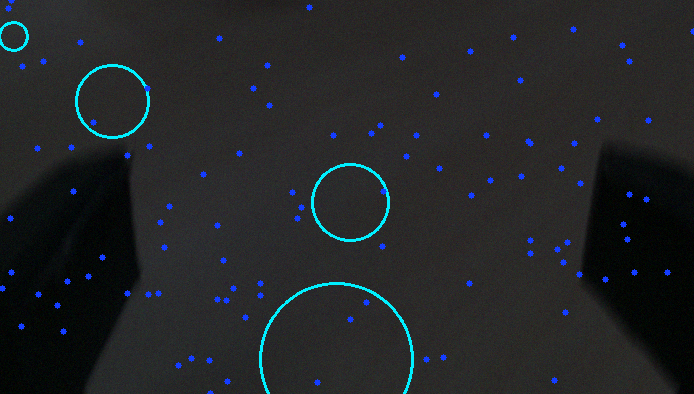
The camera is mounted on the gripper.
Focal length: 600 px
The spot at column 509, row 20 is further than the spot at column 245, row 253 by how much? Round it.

approximately 4 in

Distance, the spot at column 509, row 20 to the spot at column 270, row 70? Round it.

approximately 5 in

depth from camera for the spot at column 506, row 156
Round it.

approximately 9 in

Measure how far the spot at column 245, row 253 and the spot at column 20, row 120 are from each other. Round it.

approximately 3 in

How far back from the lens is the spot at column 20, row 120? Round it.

approximately 7 in

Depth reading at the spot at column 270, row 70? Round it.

approximately 8 in

